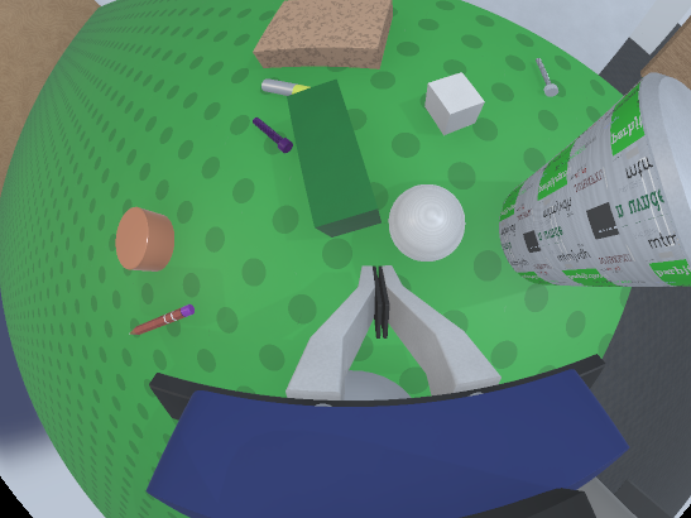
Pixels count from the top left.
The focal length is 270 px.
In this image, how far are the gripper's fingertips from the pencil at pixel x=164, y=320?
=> That's about 167 mm.
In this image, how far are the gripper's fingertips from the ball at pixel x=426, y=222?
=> That's about 35 mm.
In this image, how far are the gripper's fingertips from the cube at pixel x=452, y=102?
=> That's about 109 mm.
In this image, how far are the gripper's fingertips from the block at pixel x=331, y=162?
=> That's about 62 mm.
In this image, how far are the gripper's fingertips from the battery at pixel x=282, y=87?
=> That's about 153 mm.
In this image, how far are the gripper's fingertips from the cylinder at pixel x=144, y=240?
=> That's about 163 mm.
